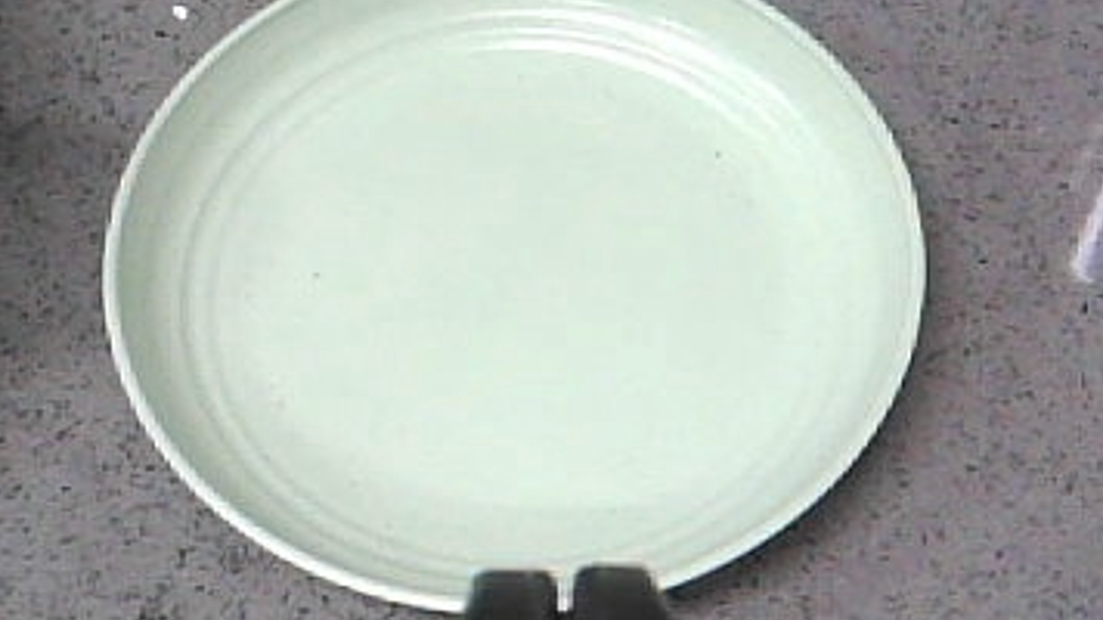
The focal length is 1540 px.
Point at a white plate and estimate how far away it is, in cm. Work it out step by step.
Pixel: (515, 252)
Endpoints: (106, 313), (919, 223)
Size in pixels = sqrt((919 - 106)^2 + (313 - 223)^2) = 818 px
True size: about 19.2 cm
Depth = focal length * true size / size in pixels = 1540 * 19.2 / 818 = 36.1 cm
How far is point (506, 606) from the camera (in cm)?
10.9
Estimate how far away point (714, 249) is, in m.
0.39
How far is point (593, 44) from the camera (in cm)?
41.9
